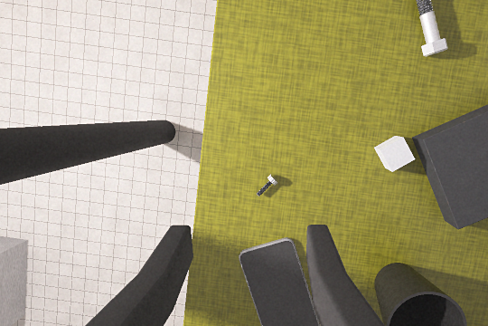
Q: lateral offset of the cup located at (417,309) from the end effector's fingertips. 0.186 m right
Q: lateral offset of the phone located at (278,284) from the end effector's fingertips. 0.014 m right
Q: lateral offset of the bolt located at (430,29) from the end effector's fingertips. 0.185 m right
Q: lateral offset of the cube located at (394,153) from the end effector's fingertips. 0.147 m right
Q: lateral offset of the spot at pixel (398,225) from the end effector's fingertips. 0.166 m right
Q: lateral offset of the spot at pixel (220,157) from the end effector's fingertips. 0.059 m left
